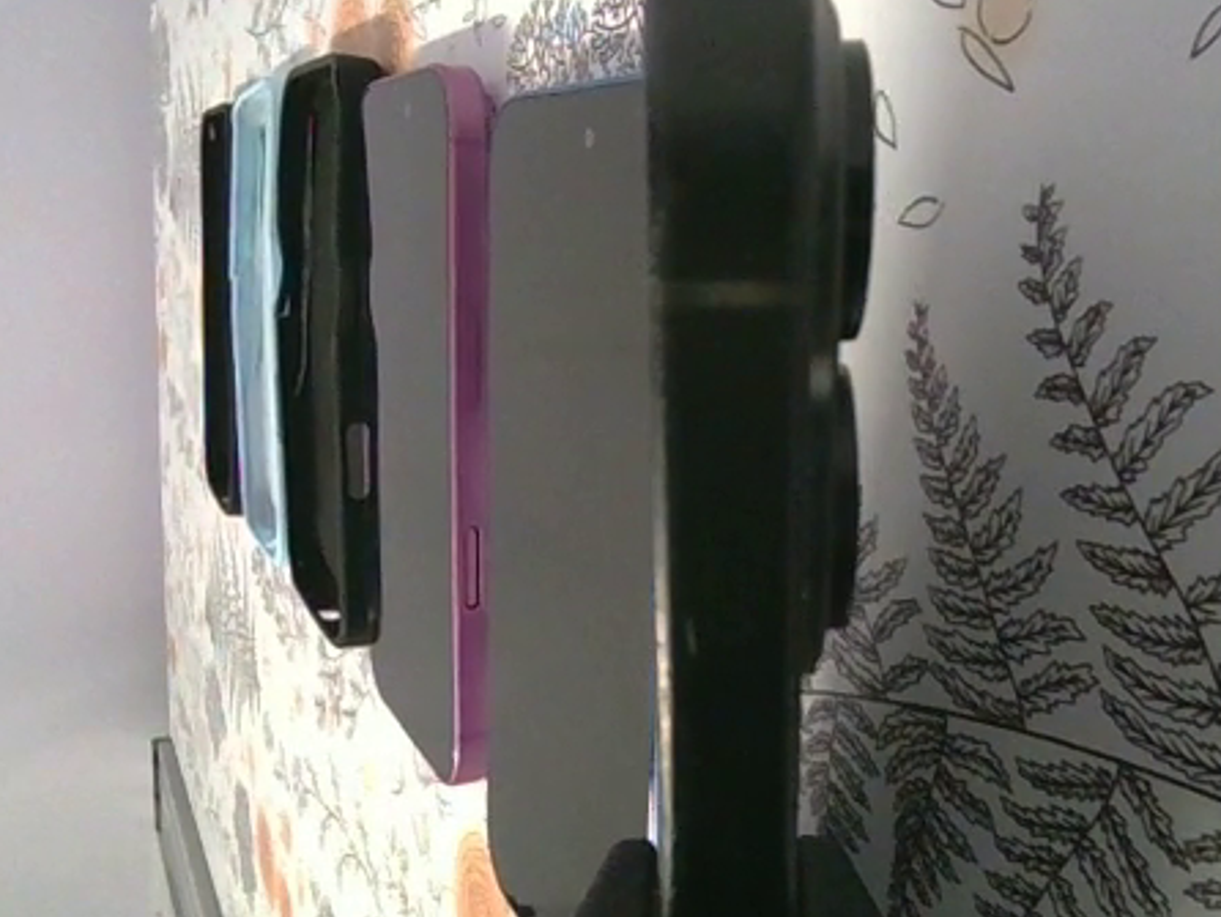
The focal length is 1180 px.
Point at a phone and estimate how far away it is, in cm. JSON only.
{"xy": [428, 108], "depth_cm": 22.4}
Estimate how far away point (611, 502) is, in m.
0.172
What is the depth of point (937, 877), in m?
0.127
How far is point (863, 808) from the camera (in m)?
0.138
